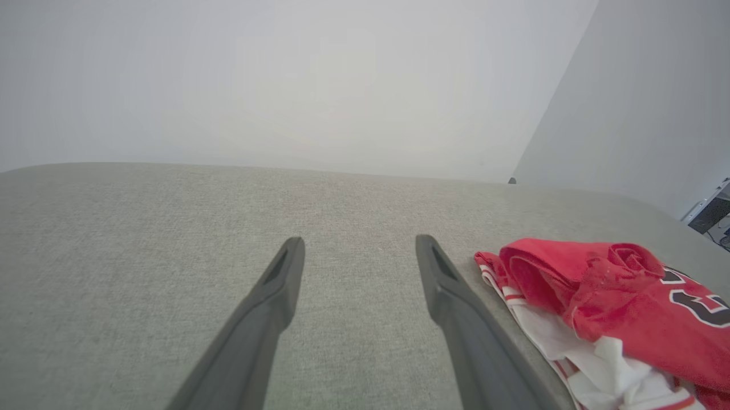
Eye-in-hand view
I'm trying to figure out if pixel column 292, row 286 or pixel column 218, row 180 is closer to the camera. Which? pixel column 292, row 286
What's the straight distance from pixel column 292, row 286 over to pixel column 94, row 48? approx. 581 millimeters
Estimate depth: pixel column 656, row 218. approx. 434 millimeters
